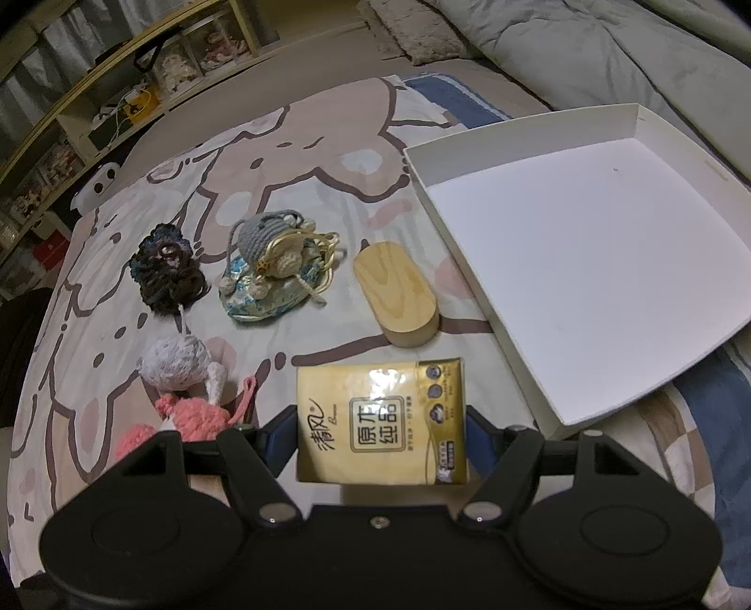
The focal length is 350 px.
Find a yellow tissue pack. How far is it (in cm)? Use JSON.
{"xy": [374, 424], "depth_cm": 12.6}
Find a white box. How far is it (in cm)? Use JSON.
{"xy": [595, 233], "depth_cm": 25.2}
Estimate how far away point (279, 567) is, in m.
0.042
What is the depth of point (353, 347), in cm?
25.7
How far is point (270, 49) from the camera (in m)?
0.809
